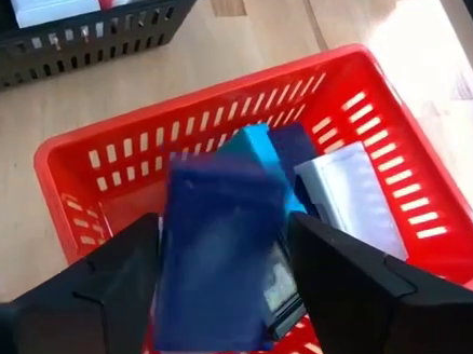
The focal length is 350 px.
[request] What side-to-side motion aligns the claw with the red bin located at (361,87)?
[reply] right by 68 millimeters
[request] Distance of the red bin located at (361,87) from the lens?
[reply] about 168 millimeters
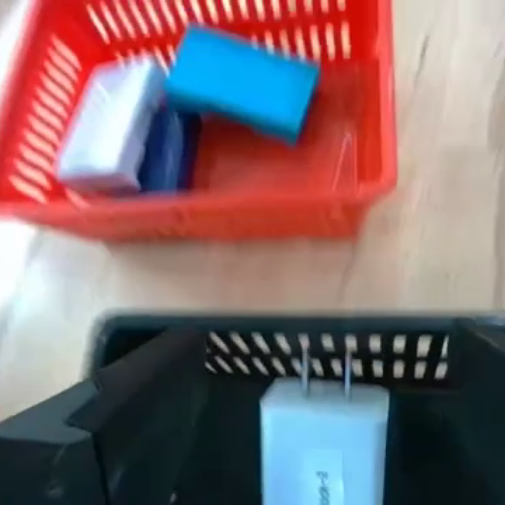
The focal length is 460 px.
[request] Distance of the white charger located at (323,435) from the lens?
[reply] about 130 millimeters
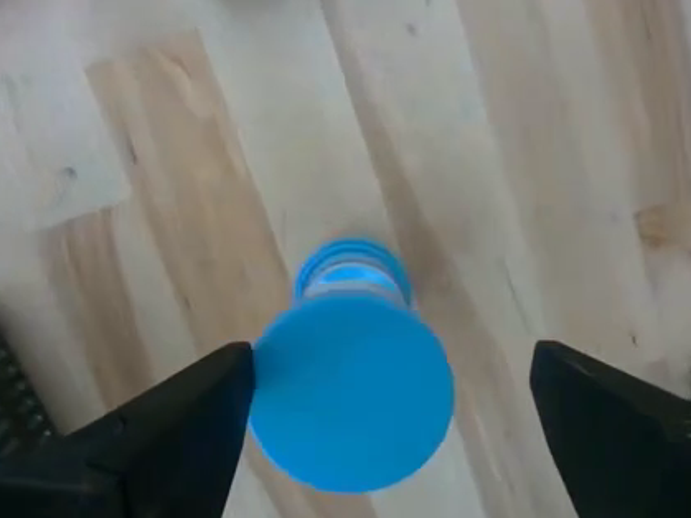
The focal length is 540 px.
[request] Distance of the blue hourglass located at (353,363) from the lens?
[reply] about 107 millimeters
